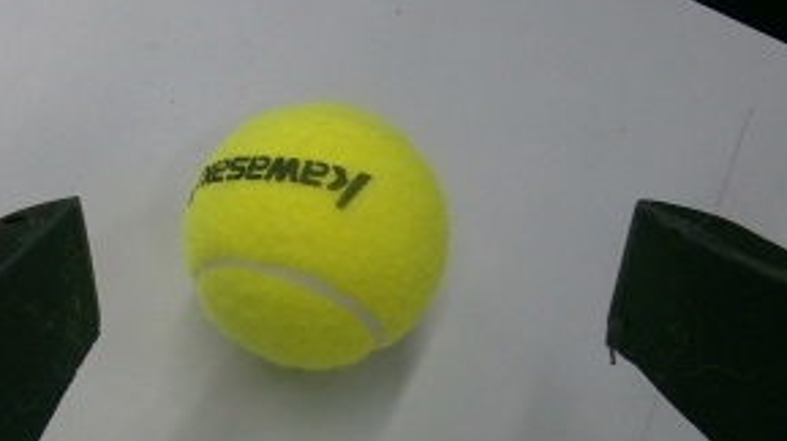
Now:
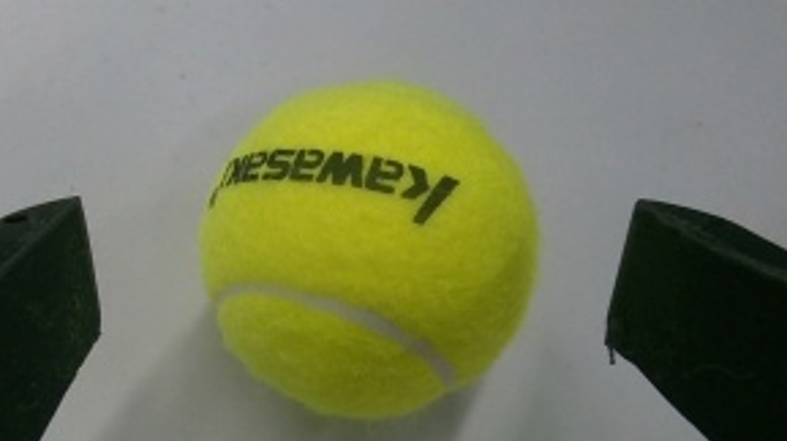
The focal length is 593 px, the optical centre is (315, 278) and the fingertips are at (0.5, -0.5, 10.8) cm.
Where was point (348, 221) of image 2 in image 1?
[287, 208]
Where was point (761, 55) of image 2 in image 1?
[683, 69]
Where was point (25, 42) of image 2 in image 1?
[42, 77]
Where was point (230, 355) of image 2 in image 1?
[207, 322]
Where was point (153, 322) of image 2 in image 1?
[148, 304]
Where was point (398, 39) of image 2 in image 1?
[358, 64]
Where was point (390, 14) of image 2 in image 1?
[351, 43]
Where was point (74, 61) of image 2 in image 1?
[82, 92]
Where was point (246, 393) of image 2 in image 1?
[221, 354]
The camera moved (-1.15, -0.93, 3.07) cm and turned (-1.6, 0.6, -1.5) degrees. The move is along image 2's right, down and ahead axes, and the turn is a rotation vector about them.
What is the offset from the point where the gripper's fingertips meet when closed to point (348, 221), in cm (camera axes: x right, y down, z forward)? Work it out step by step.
Match in image 1: (287, 208)
Lens distortion: small
With the camera's turn undone = (287, 208) rotated by (1.6, -0.6, 1.5) degrees = (283, 190)
Parallax in x = 283 − 348 = -65 px
Pixels from centre = 283 − 315 = -32 px
Depth = (focal length × move right − pixels from centre × move ahead) ÷ parallax = (593 × (-1.15) − (-32) × 3.07) ÷ (-65) = (-681.95 − (-98.24)) ÷ (-65) = -583.71 ÷ (-65) = 9.0 cm
Right of the camera = (x − centre x) × depth ÷ focal length = (348 − 315) × 9.0 ÷ 593 = 0.5 cm
Down from the camera = (y − centre y) × depth ÷ focal length = (221 − 278) × 9.0 ÷ 593 = -0.9 cm
From the fingertips = (right, down, depth) − fingertips = (0.5, -0.9, 9.0) − (0.5, -0.5, 10.8) = (0.0, -0.4, -1.8) cm
If I closed now, would that point be between the fingertips? yes
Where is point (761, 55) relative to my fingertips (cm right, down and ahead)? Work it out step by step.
Match in image 1: (683, 69)
Lens distortion: small
With the camera's turn undone = (683, 69) rotated by (1.6, -0.6, 1.5) degrees = (684, 61)
Parallax in x = 684 − 761 = -77 px
Pixels from centre = 684 − 315 = 369 px
Depth = (focal length × move right − pixels from centre × move ahead) ÷ parallax = (593 × (-1.15) − 369 × 3.07) ÷ (-77) = (-681.95 − 1132.83) ÷ (-77) = -1814.78 ÷ (-77) = 23.6 cm
Right of the camera ≈ 18.0 cm
Down from the camera ≈ -8.9 cm
From the fingertips = (right, down, depth) − fingertips = (18.0, -8.9, 23.6) − (0.5, -0.5, 10.8) = (17.5, -8.4, 12.8) cm
If I closed now, would that point be between the fingertips? no
